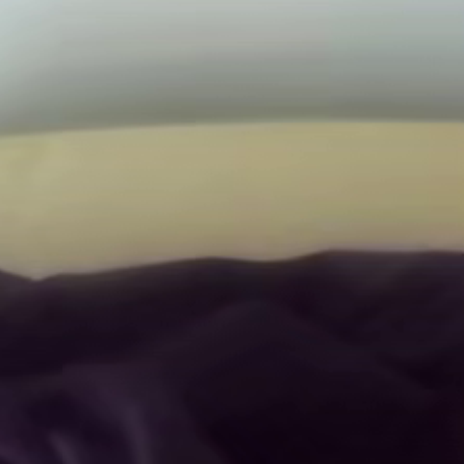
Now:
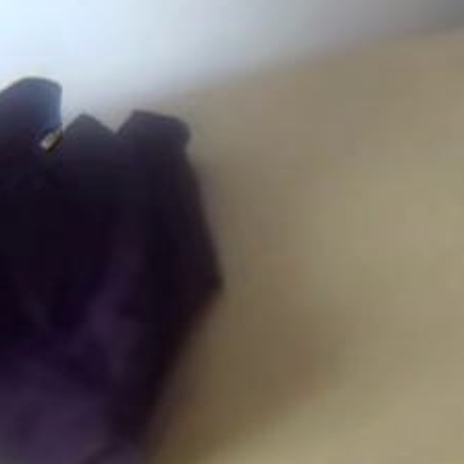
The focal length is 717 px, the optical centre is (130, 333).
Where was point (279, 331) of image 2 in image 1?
out of view
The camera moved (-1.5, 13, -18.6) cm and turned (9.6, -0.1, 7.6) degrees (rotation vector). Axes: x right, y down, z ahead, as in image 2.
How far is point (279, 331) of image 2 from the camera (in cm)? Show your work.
In image 1: out of view, so can't triangulate
Estimated depth ≈ 33.5 cm
